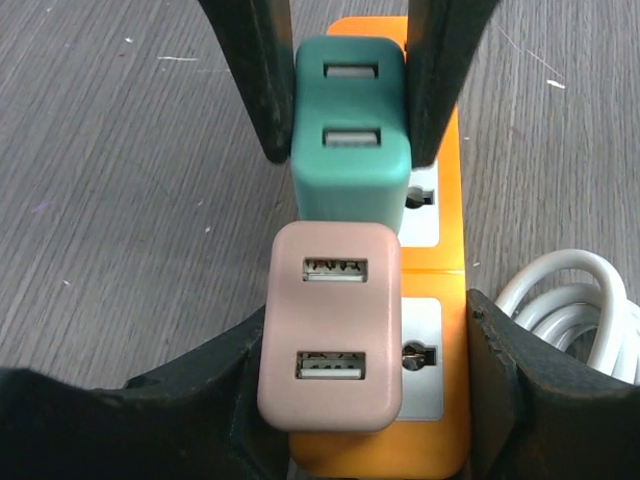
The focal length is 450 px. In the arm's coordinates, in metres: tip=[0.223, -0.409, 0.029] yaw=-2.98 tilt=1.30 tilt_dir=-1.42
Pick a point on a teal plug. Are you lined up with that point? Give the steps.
Teal plug: pixel (352, 148)
Where the gripper would land if it went straight down: (379, 299)
Error right in the picture ≈ -0.007 m
Error up in the picture ≈ 0.012 m
Picture right, in the arm's axes = (cos(yaw), sin(yaw)) = (cos(-2.98), sin(-2.98)) = (-0.987, -0.161)
Picture up, in the arm's axes = (-sin(yaw), cos(yaw)) = (0.161, -0.987)
Move = error right × picture right + error up × picture up = -0.007 × (-0.987, -0.161) + 0.012 × (0.161, -0.987) = (0.009, -0.011) m
New position = tip + move = (0.223, -0.409) + (0.009, -0.011) = (0.232, -0.420) m
Distance to move = √(0.009² + (-0.011)²) = 0.014 m
Lined up (within 0.02 m)? 0.014 < 0.02, so yes
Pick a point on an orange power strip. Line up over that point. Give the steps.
Orange power strip: pixel (418, 450)
Where the gripper would land if it went straight down: (379, 299)
Error right in the picture ≈ 0.009 m
Error up in the picture ≈ -0.045 m
Picture right, in the arm's axes = (cos(yaw), sin(yaw)) = (cos(-2.98), sin(-2.98)) = (-0.987, -0.161)
Picture up, in the arm's axes = (-sin(yaw), cos(yaw)) = (0.161, -0.987)
Move = error right × picture right + error up × picture up = 0.009 × (-0.987, -0.161) + (-0.045) × (0.161, -0.987) = (-0.016, 0.043) m
New position = tip + move = (0.223, -0.409) + (-0.016, 0.043) = (0.207, -0.366) m
Distance to move = √((-0.016)² + 0.043²) = 0.046 m
Lined up already (within 0.02 m)? 0.046 ≥ 0.02, so no
